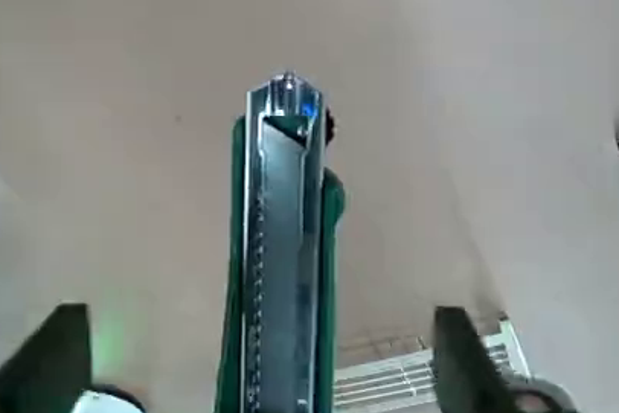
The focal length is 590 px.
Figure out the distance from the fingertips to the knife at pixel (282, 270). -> Roughly 0.016 meters.
